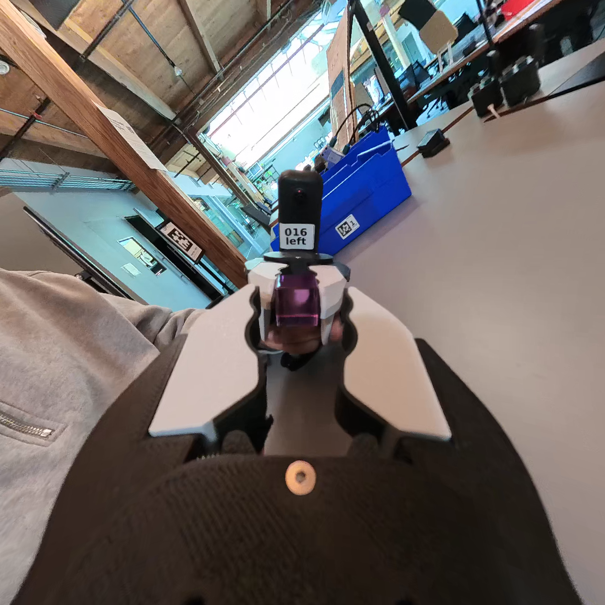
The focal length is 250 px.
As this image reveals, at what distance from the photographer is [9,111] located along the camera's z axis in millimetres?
2892

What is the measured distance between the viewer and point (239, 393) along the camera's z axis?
0.072 m

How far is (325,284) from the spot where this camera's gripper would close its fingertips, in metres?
0.034

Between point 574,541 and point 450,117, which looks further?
point 450,117

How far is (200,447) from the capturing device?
0.205 feet

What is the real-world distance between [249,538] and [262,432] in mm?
238

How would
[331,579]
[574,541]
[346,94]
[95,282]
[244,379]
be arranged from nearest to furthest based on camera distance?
1. [331,579]
2. [244,379]
3. [574,541]
4. [95,282]
5. [346,94]

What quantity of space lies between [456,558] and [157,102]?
5.868 m

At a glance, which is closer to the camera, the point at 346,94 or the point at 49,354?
the point at 49,354

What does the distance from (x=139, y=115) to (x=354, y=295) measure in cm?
628.2

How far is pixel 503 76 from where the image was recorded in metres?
0.482

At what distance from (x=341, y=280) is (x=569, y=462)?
0.474ft

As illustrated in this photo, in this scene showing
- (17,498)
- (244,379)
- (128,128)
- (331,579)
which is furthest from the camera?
(128,128)

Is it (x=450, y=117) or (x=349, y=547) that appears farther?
(x=450, y=117)

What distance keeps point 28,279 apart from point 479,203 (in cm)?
57.0

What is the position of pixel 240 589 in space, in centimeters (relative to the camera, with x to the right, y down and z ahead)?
(-0.9, 4.3, 3.8)

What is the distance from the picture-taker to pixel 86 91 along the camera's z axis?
4.914ft

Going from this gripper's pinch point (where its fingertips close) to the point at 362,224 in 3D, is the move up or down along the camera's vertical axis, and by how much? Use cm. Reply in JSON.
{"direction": "up", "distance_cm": 14.4}

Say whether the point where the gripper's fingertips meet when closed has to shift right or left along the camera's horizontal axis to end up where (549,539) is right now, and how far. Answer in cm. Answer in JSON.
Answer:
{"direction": "right", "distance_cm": 4.5}

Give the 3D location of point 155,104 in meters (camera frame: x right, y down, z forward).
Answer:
(-2.407, -3.236, 4.148)

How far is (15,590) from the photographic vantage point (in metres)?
0.158

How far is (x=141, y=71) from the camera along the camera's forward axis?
379.9 cm

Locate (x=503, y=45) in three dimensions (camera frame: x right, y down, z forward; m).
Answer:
(1.269, -1.621, 1.603)

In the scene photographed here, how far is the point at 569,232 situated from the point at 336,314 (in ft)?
0.641

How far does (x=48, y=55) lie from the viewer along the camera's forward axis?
139.1 centimetres

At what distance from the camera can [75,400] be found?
0.850ft

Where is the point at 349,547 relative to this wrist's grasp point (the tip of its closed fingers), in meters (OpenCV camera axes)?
(0.008, 0.048, -0.104)
